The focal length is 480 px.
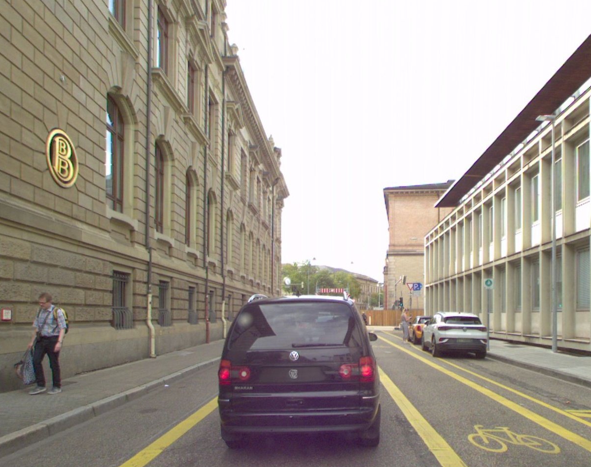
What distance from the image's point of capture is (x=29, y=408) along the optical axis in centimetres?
712

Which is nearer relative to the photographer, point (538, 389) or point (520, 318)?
point (538, 389)

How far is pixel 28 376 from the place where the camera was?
27.7 feet

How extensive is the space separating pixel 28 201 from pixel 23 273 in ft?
4.76

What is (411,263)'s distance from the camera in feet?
208

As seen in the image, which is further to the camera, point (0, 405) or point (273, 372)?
point (0, 405)

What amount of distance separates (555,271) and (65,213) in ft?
52.1

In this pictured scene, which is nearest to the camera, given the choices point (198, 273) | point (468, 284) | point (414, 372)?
point (414, 372)

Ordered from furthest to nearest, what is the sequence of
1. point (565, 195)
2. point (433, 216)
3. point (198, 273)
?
point (433, 216) → point (198, 273) → point (565, 195)

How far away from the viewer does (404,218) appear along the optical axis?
64.8 meters

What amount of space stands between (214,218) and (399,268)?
4243cm

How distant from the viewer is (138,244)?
49.8 ft

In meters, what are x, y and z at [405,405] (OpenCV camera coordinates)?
(1.81, 2.75, 7.35)

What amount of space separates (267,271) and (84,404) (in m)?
39.0

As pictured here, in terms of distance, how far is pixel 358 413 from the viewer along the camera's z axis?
4.55 meters

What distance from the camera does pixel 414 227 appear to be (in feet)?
211

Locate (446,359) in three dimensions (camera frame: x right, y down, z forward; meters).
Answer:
(5.04, 4.13, 15.15)

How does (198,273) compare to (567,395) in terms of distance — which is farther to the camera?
(198,273)

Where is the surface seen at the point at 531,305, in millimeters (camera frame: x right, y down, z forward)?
(10495, 3125, 20361)

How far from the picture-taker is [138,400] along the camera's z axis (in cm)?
881

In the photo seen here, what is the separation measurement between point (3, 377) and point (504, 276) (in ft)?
73.7

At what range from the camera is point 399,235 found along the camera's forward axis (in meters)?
64.6

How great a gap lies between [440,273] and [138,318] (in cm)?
2882
